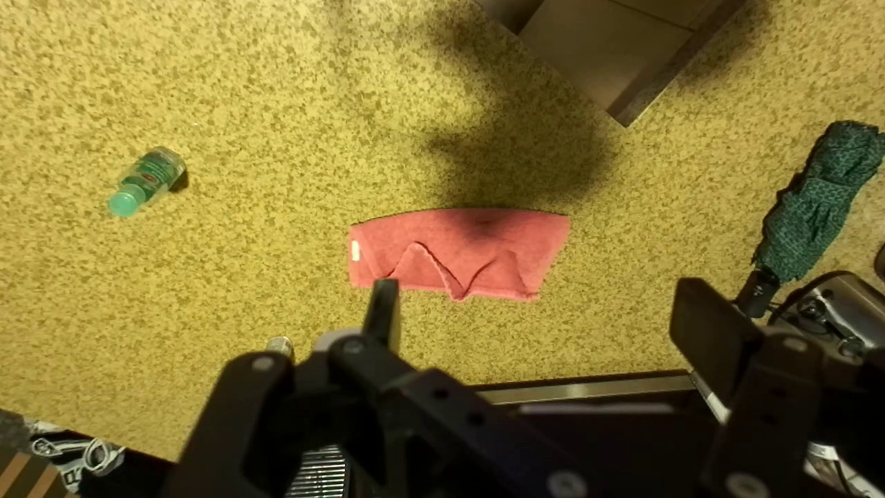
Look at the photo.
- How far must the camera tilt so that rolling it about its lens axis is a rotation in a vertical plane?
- 58°
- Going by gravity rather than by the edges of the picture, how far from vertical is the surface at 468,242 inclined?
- 85°
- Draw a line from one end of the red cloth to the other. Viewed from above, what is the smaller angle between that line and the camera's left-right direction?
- 2°
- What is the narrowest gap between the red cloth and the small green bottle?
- 195 millimeters
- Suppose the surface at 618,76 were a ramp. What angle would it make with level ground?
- 3°
